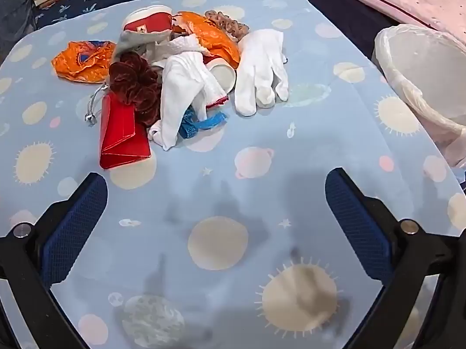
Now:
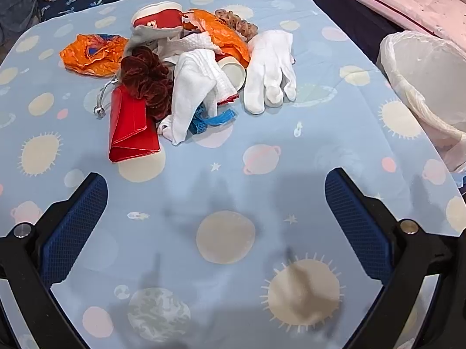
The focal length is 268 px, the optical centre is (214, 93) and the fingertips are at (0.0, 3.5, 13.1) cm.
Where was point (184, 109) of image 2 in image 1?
[173, 114]
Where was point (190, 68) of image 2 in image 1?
[176, 71]
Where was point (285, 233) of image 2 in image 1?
[280, 238]
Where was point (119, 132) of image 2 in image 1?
[108, 139]
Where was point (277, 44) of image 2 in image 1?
[267, 43]
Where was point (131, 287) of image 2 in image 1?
[125, 294]
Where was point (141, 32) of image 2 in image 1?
[128, 37]
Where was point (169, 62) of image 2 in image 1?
[158, 66]
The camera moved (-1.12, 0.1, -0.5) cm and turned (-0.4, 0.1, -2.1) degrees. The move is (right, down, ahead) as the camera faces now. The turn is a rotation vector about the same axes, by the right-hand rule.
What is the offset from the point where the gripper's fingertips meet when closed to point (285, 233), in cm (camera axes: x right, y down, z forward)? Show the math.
Same point in image 1: (280, 238)
Lens distortion: too large to triangulate
Depth ≈ 20.1 cm
Right of the camera ≈ 6.1 cm
Down from the camera ≈ 12.0 cm
Offset = (right, down, depth) − fingertips = (6.1, 12.0, 20.1) − (0.0, 3.5, 13.1) = (6.1, 8.5, 7.0) cm
Between the fingers? no
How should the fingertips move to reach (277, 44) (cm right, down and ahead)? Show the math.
Same point in image 1: (267, 43)
Lens distortion: small
Without the rotation = (267, 43) rotated by (0.4, -0.1, 2.1) degrees = (268, 43)
Parallax in x = 268 − 277 = -9 px, too small to triangulate
Depth ≈ 32.0 cm
Right of the camera ≈ 7.7 cm
Down from the camera ≈ -6.1 cm
Offset = (right, down, depth) − fingertips = (7.7, -6.1, 32.0) − (0.0, 3.5, 13.1) = (7.7, -9.6, 18.9) cm
Between the fingers? no
